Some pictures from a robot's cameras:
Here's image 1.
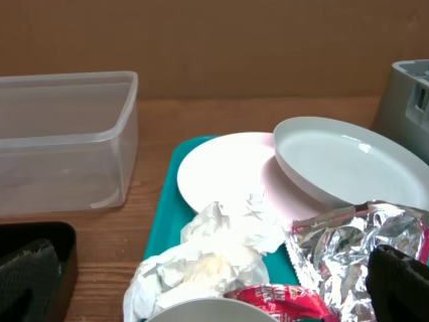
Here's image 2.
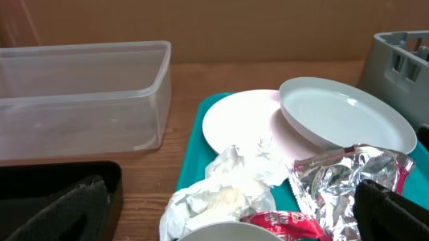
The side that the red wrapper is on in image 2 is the right.
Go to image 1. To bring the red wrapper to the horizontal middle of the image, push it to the left.
